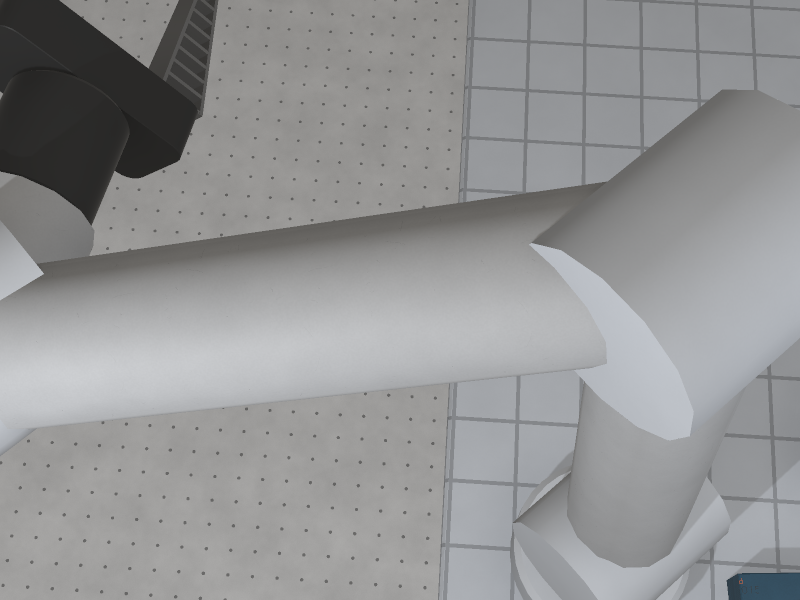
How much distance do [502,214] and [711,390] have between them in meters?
0.09

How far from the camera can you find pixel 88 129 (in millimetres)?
531

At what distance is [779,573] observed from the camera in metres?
0.77

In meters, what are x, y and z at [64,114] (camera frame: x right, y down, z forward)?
(-0.142, -0.079, 0.527)

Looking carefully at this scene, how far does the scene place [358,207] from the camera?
1.58 metres

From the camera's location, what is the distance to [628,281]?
38.4 centimetres

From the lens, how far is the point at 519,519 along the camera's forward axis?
0.71 metres

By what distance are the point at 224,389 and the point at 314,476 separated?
1.02 m

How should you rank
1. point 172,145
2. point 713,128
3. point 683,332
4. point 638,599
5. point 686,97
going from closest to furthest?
point 683,332 < point 713,128 < point 172,145 < point 638,599 < point 686,97

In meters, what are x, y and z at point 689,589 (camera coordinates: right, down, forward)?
(0.186, 0.186, 0.796)

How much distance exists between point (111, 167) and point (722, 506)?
1.244 feet

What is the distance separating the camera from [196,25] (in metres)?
0.62

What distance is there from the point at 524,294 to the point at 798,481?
48.1 centimetres

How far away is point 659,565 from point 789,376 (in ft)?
0.76

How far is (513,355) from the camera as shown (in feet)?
1.39

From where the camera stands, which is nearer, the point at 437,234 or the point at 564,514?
the point at 437,234

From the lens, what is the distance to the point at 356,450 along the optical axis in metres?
1.47

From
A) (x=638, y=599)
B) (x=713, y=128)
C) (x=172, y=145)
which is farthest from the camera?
(x=638, y=599)

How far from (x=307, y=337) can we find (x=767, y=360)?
15.6cm

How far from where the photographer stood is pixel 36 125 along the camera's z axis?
0.52 meters

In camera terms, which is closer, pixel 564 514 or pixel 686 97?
pixel 564 514

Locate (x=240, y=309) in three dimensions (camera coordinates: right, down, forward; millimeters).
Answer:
(-56, 3, 437)

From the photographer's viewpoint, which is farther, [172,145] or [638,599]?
[638,599]
